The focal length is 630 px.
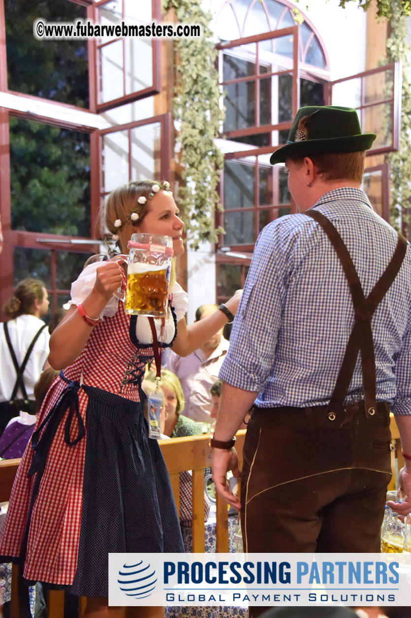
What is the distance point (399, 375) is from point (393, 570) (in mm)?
470

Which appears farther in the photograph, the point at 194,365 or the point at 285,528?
the point at 194,365

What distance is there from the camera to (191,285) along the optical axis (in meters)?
5.49

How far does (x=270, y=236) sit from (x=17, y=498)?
91 cm

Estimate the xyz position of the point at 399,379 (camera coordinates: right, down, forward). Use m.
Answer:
(0.49, 0.18, 1.57)

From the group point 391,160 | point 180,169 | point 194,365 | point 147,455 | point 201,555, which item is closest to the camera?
point 147,455

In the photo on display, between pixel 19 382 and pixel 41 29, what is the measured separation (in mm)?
3206

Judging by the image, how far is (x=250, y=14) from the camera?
5840 mm

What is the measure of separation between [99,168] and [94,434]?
428 cm

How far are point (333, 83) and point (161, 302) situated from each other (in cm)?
575

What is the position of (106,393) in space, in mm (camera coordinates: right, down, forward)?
(-246, 210, 1554)

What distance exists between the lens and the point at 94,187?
552cm

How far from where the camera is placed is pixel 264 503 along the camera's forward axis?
4.44 feet

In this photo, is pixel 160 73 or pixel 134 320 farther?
pixel 160 73

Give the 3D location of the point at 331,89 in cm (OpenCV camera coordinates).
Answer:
(132, -230, 657)

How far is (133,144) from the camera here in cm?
530

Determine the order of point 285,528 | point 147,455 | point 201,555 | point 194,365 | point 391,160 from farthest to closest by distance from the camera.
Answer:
point 391,160 → point 194,365 → point 201,555 → point 147,455 → point 285,528

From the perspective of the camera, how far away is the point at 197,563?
75.7 inches

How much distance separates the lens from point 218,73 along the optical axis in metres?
5.47

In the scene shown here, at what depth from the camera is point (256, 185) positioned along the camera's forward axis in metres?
5.64

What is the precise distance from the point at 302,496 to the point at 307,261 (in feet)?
1.64

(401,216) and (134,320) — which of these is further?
(401,216)

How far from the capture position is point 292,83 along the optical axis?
528cm
